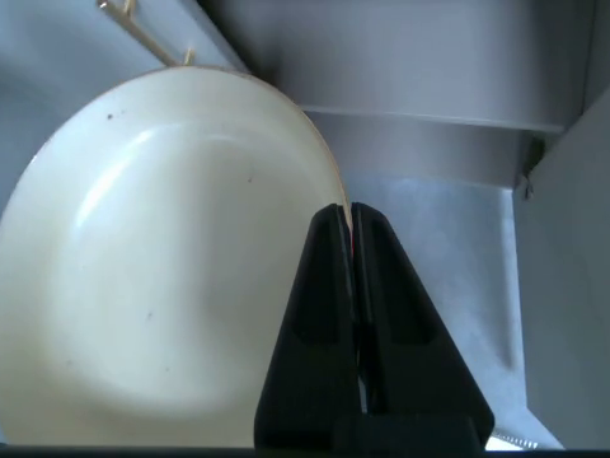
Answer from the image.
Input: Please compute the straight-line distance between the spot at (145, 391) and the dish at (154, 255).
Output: 5.3 cm
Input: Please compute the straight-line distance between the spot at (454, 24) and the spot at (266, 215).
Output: 48.1 cm
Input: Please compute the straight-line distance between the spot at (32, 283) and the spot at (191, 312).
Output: 6.0 cm
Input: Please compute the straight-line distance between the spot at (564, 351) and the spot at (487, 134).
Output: 40.5 cm
